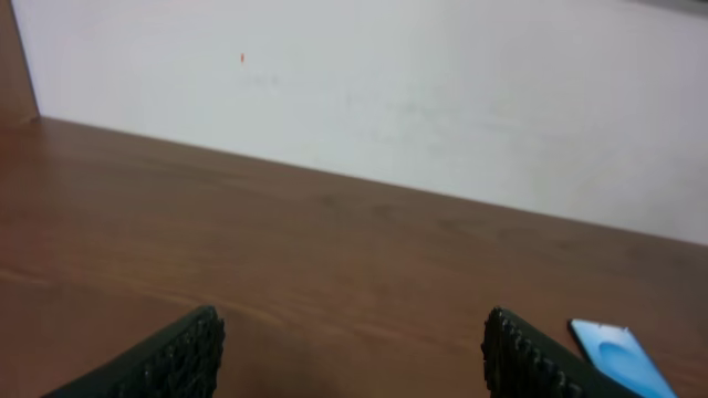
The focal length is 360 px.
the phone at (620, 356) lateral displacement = 28 centimetres right
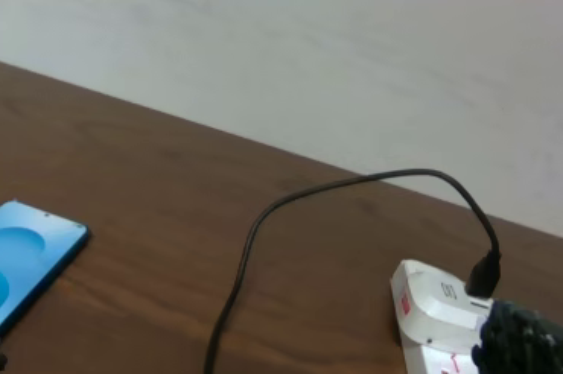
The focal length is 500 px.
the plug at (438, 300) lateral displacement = 15 centimetres right
